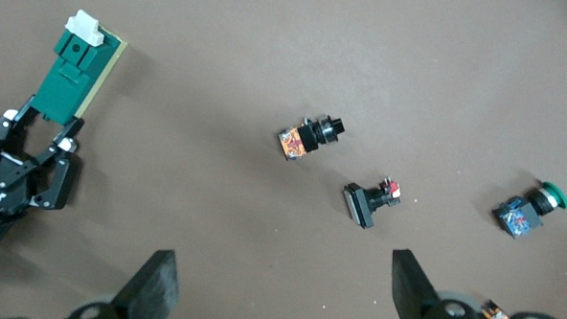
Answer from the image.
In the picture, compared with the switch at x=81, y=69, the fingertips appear lower.
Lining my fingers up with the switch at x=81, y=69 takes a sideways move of 23.6 cm left.
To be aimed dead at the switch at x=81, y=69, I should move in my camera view up.
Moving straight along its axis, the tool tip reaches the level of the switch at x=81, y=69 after 25.5 cm.
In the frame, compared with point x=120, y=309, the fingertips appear higher.
